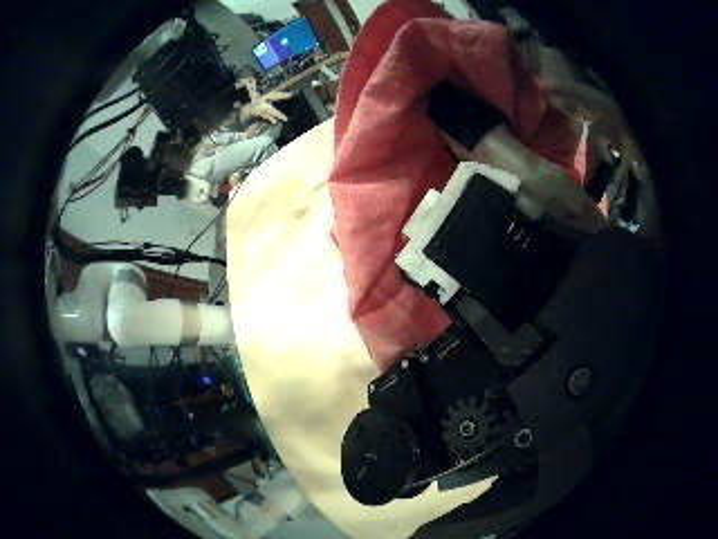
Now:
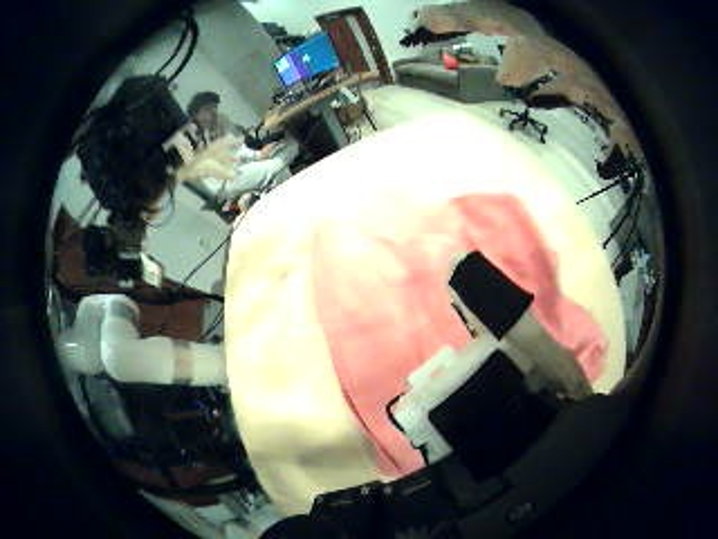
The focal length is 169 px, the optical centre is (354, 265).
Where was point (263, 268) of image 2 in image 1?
[264, 223]
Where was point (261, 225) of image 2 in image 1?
[258, 191]
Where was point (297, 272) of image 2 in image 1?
[296, 219]
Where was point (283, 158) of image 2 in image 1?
[269, 135]
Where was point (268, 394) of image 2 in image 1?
[275, 329]
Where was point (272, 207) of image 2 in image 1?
[267, 174]
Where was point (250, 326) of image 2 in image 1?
[255, 274]
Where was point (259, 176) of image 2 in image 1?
[248, 152]
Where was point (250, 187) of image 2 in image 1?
[239, 165]
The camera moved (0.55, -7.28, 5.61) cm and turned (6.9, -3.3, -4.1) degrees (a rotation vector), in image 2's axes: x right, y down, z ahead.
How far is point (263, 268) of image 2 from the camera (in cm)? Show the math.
Same point in image 1: (264, 223)
Lens distortion: too large to triangulate
Estimated depth: about 32.4 cm
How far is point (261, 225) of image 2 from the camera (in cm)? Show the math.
Same point in image 1: (258, 191)
Lens distortion: too large to triangulate
Estimated depth: about 39.1 cm
